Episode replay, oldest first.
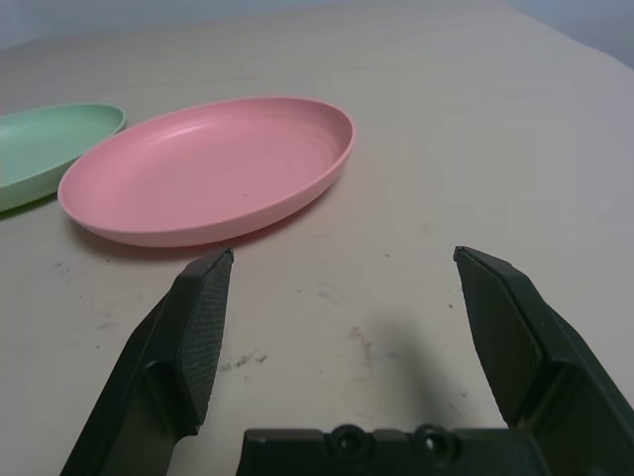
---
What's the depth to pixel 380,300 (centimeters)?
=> 18.0 cm
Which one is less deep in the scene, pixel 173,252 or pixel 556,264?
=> pixel 556,264
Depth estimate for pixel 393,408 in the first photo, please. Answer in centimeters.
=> 14.1 cm
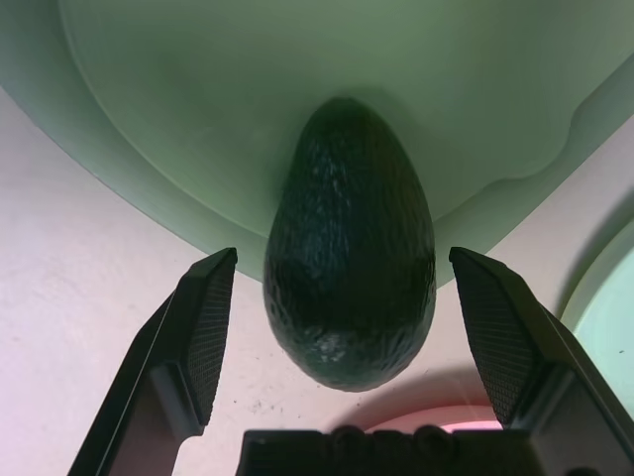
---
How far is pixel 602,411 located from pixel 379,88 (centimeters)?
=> 10.9 cm
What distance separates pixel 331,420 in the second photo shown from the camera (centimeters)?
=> 20.0 cm
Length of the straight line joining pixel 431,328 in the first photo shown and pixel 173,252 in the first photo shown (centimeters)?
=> 14.7 cm
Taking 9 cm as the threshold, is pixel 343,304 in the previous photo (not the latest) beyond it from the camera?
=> yes
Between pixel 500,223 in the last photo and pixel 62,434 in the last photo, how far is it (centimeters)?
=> 22.8 cm
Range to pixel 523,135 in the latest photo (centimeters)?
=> 14.2 cm
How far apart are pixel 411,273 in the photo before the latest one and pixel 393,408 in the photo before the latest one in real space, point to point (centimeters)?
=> 7.0 cm
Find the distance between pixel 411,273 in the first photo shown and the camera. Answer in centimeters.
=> 19.2 cm
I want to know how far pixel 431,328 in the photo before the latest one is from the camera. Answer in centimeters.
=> 16.5 cm
